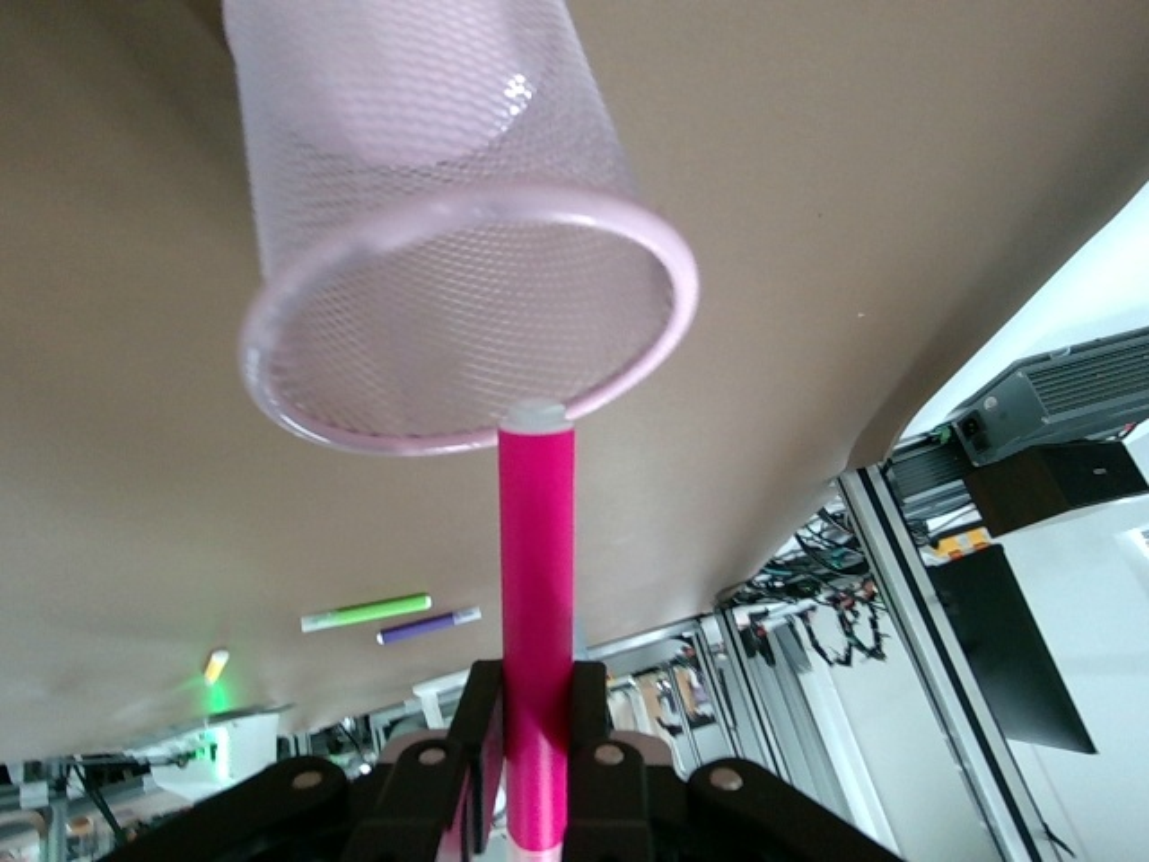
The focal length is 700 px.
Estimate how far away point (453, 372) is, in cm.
17.8
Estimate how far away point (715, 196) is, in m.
0.27
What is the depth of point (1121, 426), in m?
0.66
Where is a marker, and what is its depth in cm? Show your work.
Pixel: (539, 575)
Edge pixels: (503, 632), (573, 632)
Span in pixels = 573 - 503 = 70 px
Physical span: about 1.5 cm
Depth = focal length * physical span / span in pixels = 700 * 1.5 / 70 = 15.0 cm
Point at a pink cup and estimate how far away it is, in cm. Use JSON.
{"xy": [431, 234], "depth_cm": 10.5}
